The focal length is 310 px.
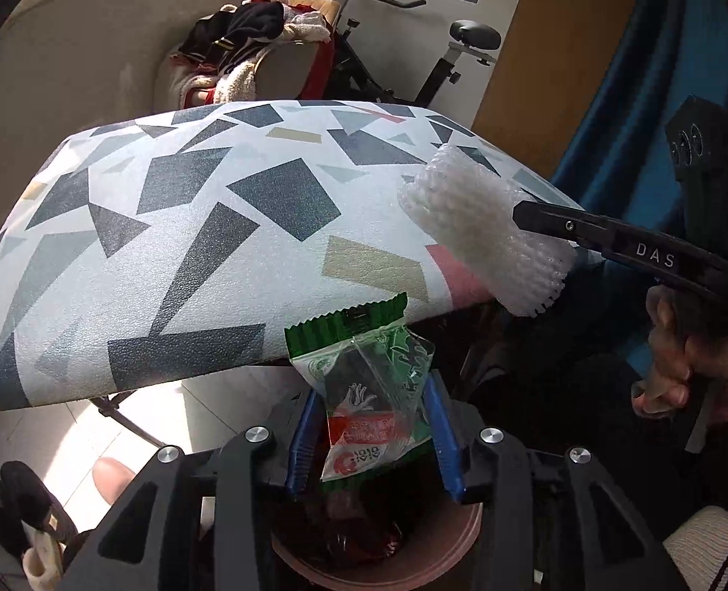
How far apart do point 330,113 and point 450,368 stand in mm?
668

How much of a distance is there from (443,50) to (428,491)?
5.177ft

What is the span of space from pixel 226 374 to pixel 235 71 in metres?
0.860

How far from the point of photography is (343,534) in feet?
1.108

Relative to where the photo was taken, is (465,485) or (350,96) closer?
(465,485)

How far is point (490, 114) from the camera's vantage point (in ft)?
2.343

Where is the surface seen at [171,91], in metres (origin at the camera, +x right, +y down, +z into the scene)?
(-0.703, -0.737, 0.761)

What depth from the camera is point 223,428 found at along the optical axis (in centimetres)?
57.6

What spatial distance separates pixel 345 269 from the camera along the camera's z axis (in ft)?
0.802

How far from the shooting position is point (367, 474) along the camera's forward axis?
0.332 ft

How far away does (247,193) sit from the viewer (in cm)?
29.1

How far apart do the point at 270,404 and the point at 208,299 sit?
51.4 centimetres

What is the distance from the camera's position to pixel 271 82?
2.517ft

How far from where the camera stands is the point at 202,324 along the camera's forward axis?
187 mm

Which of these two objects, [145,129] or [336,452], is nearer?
[336,452]

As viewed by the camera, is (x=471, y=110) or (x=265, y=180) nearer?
(x=265, y=180)

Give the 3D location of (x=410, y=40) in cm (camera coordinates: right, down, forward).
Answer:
(20.8, -121.5, 107.5)

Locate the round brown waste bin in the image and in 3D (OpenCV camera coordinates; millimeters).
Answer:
[374, 555], at (11, 339, 294)
